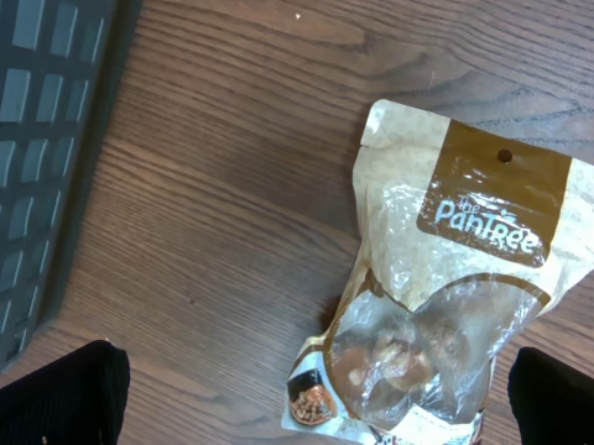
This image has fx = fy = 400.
I want to know how far pixel (545, 101) is from the camera. [cm]

About 22.5 centimeters.

Less than 20 centimeters between the lens and pixel (302, 302)? Answer yes or no.

No.

Distance between pixel (302, 302) and pixel (308, 407) please
[cm]

About 6.9 centimeters.

